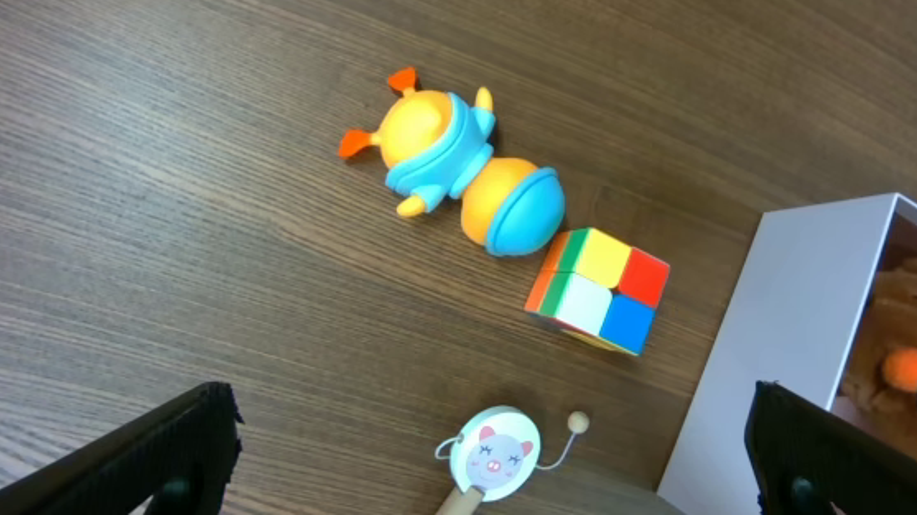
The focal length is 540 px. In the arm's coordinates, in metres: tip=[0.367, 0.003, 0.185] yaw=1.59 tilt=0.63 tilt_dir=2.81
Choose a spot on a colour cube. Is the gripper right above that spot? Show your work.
Colour cube: pixel (601, 278)
Going straight down, the gripper lands at: (401, 328)
Error right in the image ≈ 0.094 m
Error up in the image ≈ 0.027 m
Image right, in the arm's axes = (cos(yaw), sin(yaw)) = (cos(1.59), sin(1.59)) = (-0.019, 1.000)
Image up, in the arm's axes = (-sin(yaw), cos(yaw)) = (-1.000, -0.019)
Move = error right × image right + error up × image up = 0.094 × (-0.019, 1.000) + 0.027 × (-1.000, -0.019) = (-0.029, 0.093) m
New position = tip + move = (0.367, 0.003) + (-0.029, 0.093) = (0.338, 0.096) m
Length of the move = √((-0.029)² + 0.093²) = 0.097 m
Lined up (within 0.02 m)? 0.097 ≥ 0.02, so no
